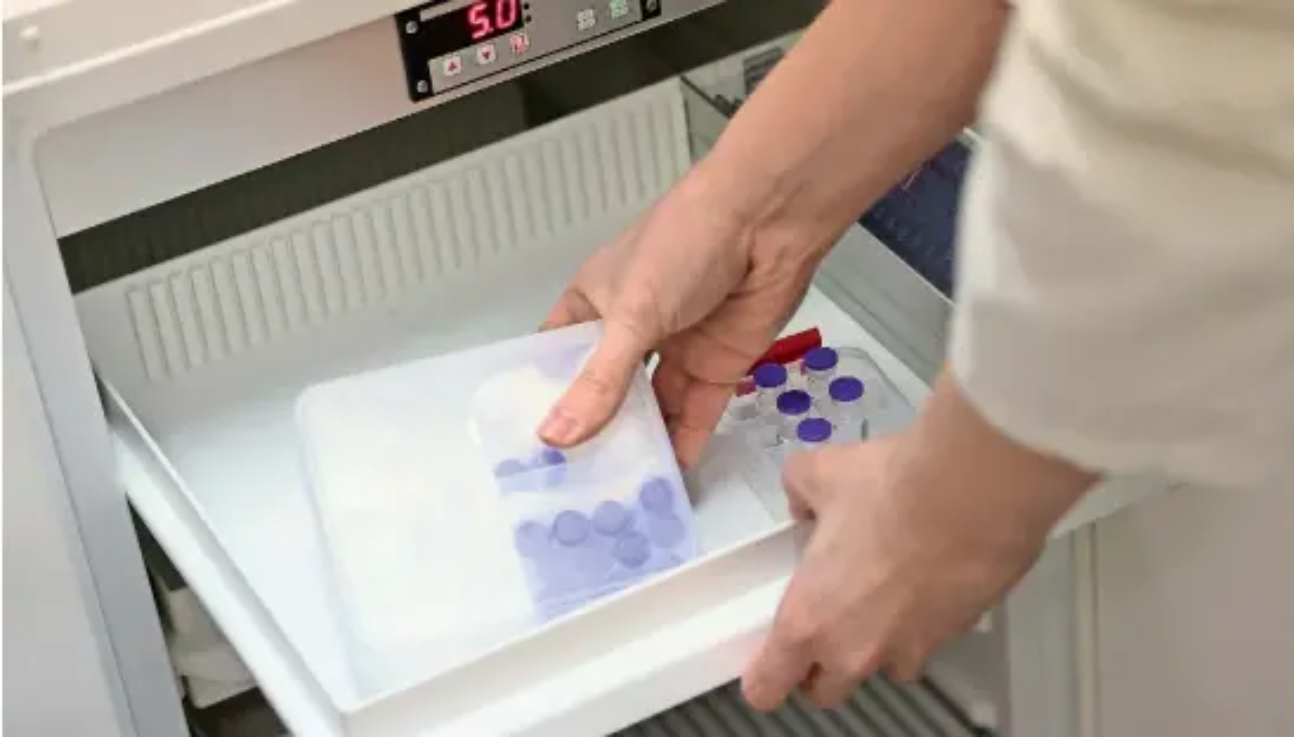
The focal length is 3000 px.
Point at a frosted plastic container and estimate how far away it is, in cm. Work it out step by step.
Pixel: (487, 494)
Edges: (317, 494), (685, 494)
Size in the image = 685 - 317 = 368 px
Actual size ≈ 18.0 cm
Distance from the camera = focal length * actual size / size in the image = 3000 * 18.0 / 368 = 146.7 cm
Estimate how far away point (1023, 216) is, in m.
1.055
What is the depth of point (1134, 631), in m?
1.554
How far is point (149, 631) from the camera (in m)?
1.493
